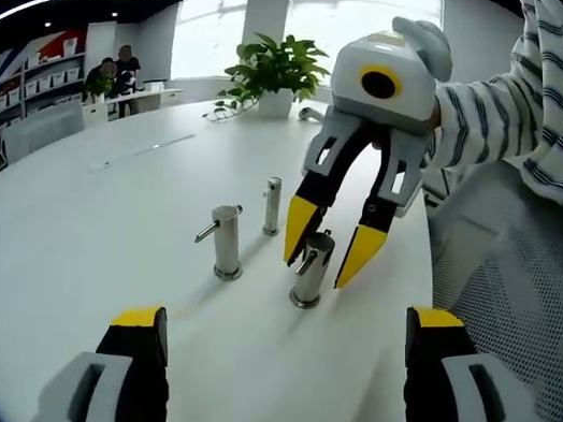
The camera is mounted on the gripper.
What's the distance to the spot at (301,320) from the camera position?
Answer:
16 centimeters
nearer the camera? the plant at (273,62) or the spot at (451,178)
Answer:
the plant at (273,62)
Compute the depth of the spot at (272,363) in camera coordinates.
Answer:
13 centimeters
